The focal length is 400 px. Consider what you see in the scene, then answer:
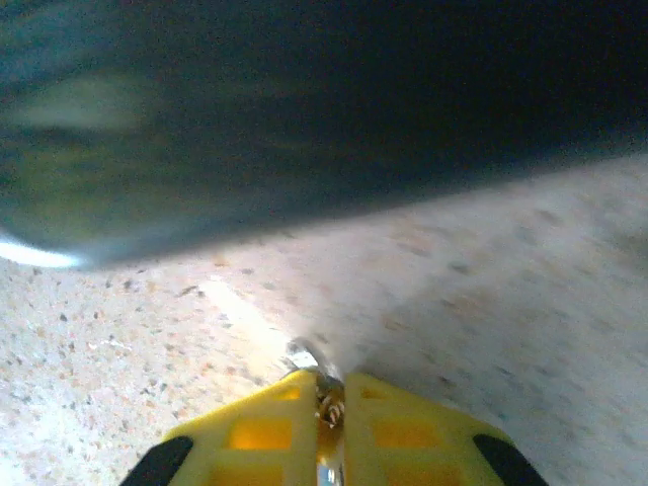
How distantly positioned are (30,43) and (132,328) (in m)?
0.094

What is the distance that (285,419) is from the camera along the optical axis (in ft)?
0.234

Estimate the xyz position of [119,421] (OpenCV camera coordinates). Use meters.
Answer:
(-0.064, 0.054, 0.122)

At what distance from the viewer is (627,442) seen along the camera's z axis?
0.265ft

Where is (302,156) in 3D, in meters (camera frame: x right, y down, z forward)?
(-0.006, -0.022, 0.096)

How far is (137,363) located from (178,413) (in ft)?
0.064

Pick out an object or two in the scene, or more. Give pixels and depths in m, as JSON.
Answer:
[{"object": "dark wall", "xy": [325, 111], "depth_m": 0.093}]

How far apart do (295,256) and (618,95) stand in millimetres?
76

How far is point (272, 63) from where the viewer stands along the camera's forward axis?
9.7 cm

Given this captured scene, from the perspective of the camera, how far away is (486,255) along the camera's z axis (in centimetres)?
8.7

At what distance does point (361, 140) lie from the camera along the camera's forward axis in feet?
0.299

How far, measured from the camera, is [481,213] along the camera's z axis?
0.086 m

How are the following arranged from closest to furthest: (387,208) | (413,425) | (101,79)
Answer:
(413,425), (387,208), (101,79)

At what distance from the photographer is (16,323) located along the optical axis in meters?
0.133

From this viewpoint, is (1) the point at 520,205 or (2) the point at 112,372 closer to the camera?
(1) the point at 520,205

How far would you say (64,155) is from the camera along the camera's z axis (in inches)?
4.73

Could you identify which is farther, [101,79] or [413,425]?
[101,79]
